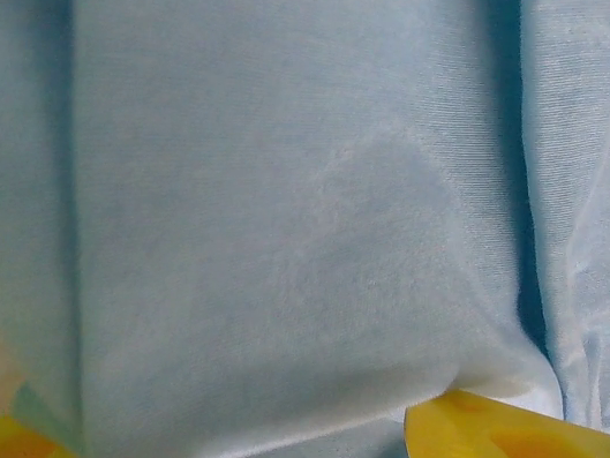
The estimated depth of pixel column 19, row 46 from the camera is 0.066m.
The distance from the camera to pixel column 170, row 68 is 0.071m.
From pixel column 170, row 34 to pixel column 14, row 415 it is 0.066m.
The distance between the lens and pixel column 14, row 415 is 0.069m.
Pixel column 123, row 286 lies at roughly 0.070m from the camera.
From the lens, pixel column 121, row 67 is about 0.068m away.
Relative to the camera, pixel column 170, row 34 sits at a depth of 0.070m.
